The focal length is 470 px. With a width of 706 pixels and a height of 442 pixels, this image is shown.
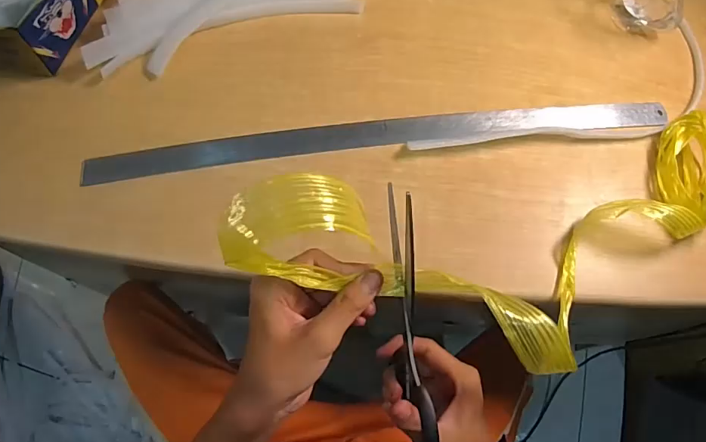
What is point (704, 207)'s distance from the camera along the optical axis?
36.1cm

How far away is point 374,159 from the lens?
419 mm

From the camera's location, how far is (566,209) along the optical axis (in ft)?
1.335

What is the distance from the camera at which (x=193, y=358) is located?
61.2 centimetres

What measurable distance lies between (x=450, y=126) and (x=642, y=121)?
23.3cm

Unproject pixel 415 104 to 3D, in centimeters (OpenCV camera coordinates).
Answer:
(6.0, -11.2, 43.8)

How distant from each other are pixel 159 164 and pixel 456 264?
0.956 ft

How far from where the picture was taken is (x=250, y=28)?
468 mm

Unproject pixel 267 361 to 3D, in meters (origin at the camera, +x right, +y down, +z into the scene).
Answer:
(-0.053, 0.087, 0.278)

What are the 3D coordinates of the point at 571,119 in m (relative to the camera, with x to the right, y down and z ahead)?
(0.225, -0.104, 0.435)

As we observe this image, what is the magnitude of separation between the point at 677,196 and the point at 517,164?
175 mm

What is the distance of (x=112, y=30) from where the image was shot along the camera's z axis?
1.424 feet

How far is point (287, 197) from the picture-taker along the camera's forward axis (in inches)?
9.61

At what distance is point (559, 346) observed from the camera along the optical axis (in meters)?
0.296

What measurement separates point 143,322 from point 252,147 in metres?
0.371

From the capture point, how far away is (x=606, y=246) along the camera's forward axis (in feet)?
1.291
